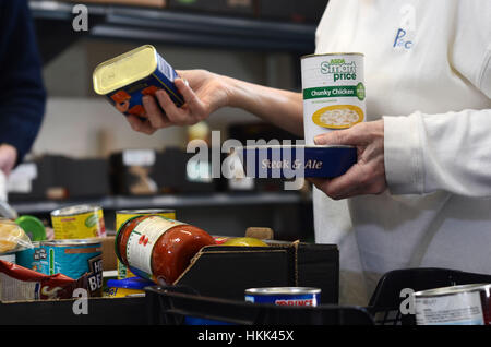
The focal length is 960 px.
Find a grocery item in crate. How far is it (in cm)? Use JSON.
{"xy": [158, 247], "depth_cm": 109.4}
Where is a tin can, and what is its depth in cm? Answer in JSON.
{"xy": [332, 93], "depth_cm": 126.8}
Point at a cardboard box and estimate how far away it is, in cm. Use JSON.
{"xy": [263, 270], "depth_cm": 109.0}
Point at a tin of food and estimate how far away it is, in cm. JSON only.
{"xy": [297, 160], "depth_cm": 122.1}
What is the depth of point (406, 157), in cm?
124.2
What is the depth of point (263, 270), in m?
1.090
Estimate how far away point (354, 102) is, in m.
1.274
